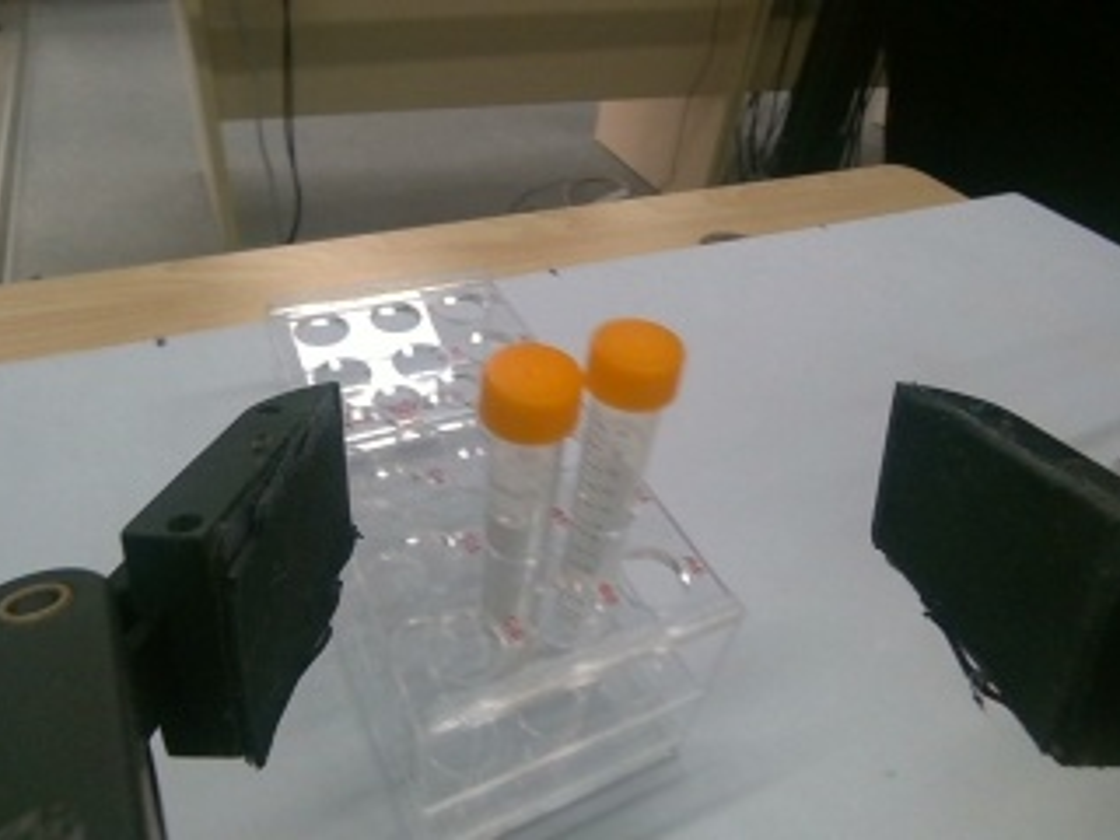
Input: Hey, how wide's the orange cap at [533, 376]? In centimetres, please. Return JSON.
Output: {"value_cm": 1.9}
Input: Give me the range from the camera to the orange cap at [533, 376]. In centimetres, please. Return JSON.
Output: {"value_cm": 15.1}
